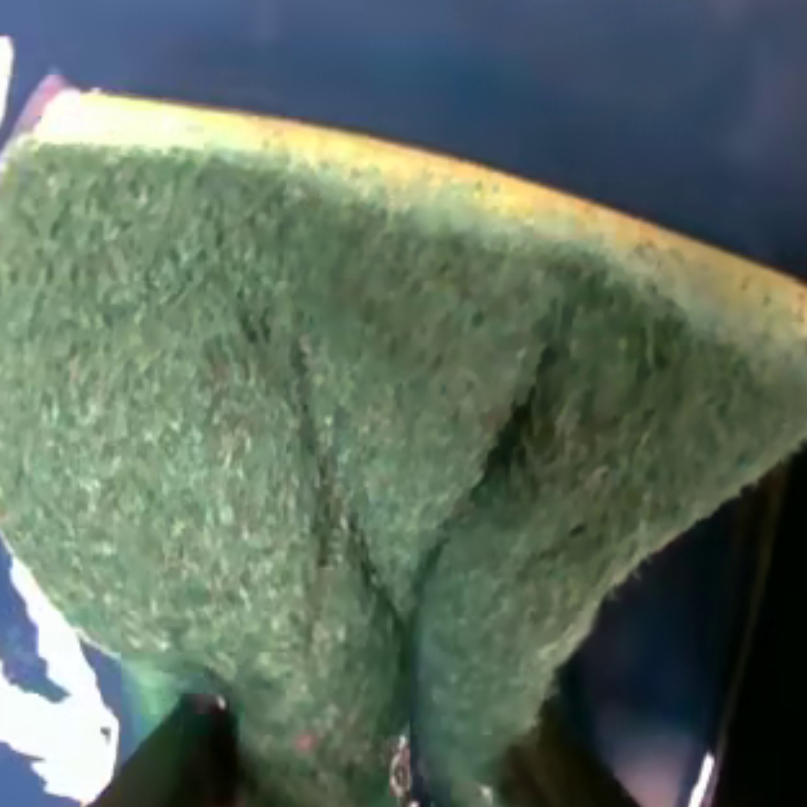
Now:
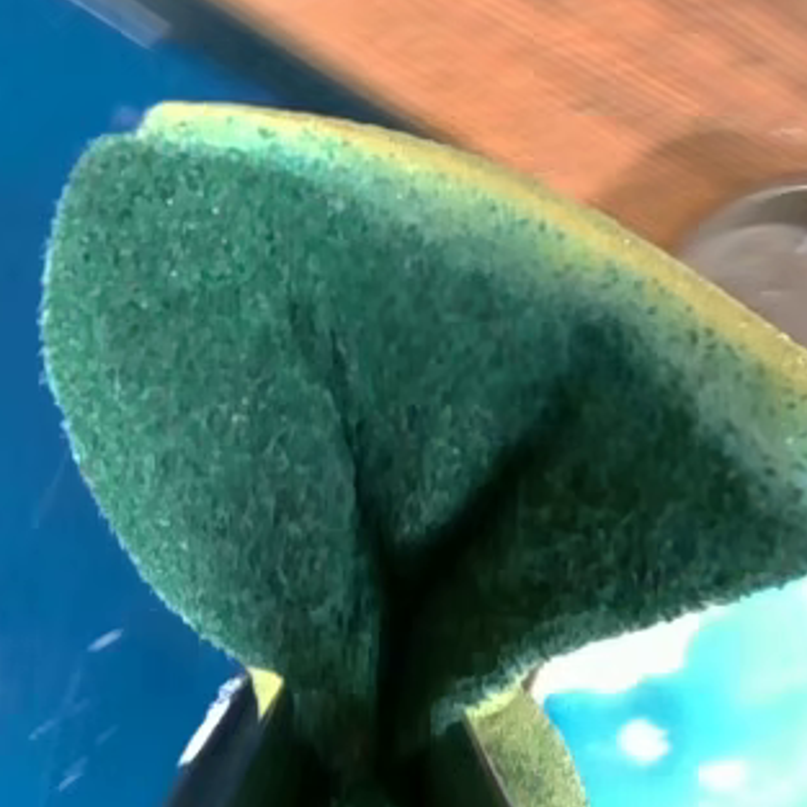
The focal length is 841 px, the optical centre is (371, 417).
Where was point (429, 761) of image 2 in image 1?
on the gripper
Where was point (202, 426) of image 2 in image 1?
moved
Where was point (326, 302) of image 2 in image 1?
moved
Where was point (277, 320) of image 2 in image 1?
moved
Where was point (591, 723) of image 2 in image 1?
out of view
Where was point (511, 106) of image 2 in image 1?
out of view
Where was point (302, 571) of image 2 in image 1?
moved
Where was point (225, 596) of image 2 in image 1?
moved
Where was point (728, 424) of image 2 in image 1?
moved
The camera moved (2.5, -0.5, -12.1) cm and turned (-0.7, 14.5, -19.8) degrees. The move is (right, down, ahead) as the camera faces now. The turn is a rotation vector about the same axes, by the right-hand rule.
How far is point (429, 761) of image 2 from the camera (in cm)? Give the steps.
In image 1: it moves with the camera, so can't triangulate
Depth ≈ 6.9 cm
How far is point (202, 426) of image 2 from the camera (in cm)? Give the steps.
In image 1: it moved, so can't triangulate
Depth ≈ 8.2 cm
